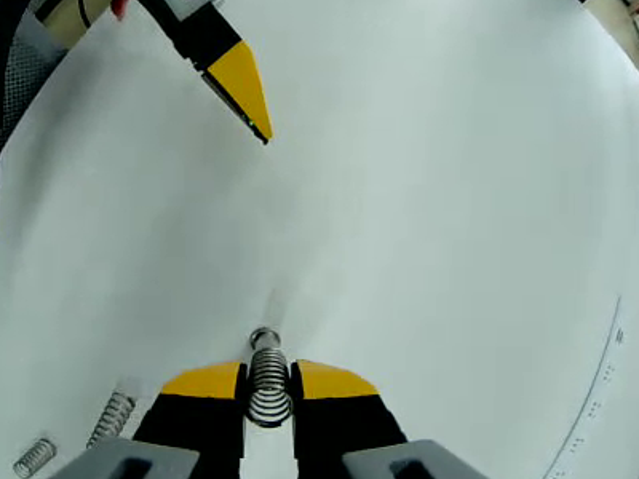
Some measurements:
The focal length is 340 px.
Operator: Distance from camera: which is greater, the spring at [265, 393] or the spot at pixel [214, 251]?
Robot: spot at pixel [214, 251]
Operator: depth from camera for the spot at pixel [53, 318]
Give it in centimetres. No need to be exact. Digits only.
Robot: 16
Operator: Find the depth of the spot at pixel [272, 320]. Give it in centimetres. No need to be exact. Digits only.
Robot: 19
